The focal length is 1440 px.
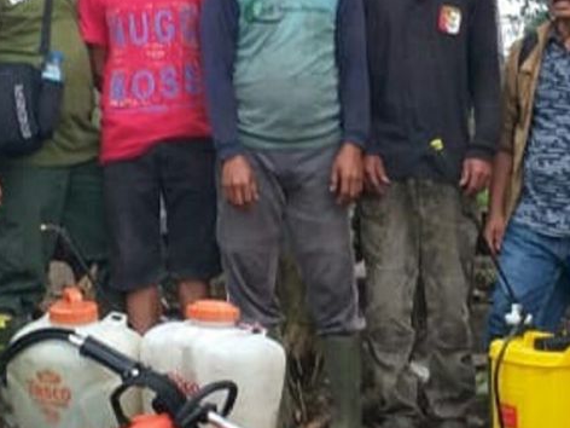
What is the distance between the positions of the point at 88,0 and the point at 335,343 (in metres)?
1.46

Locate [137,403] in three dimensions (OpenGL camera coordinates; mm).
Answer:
(-444, -567, -4338)

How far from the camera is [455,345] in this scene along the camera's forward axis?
5.05 m

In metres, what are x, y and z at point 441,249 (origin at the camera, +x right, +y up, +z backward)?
(0.54, -0.12, -5.01)

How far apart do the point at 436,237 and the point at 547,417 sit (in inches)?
36.4

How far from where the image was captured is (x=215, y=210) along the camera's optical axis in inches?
198

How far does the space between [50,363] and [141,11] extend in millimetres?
1277

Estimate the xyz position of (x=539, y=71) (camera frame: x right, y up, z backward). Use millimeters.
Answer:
(861, 481, -4866)

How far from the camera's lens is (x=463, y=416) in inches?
199

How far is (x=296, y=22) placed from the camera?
4844 millimetres

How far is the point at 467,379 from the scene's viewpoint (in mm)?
5036

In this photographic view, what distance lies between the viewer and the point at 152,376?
3911 millimetres

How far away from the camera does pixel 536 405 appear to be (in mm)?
4293

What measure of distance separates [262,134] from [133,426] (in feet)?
4.21

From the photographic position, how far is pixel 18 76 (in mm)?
4915

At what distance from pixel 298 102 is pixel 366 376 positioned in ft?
3.89

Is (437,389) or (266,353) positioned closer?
(266,353)

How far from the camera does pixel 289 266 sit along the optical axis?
5.44 m

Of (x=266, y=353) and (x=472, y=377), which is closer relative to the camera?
(x=266, y=353)

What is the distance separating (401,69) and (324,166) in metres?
0.44
